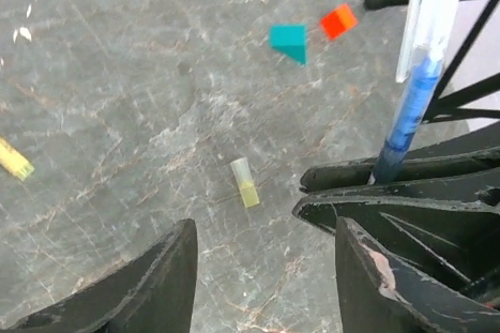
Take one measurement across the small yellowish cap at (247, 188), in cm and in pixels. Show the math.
True span ≈ 4.0 cm
Opposite edges: (237, 158), (253, 206)
Apparent span = √((253 - 237)² + (206 - 158)²) = 51 px
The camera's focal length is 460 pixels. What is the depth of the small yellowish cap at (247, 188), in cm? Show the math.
Distance from the camera = focal length · true span / apparent span = 460 · 4.0 / 51 = 36.1 cm
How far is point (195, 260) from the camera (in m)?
0.135
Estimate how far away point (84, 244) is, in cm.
28.2
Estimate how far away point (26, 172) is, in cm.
26.6
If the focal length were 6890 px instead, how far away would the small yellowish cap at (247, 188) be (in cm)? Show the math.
Distance from the camera = focal length · true span / apparent span = 6890 · 4.0 / 51 = 540.4 cm
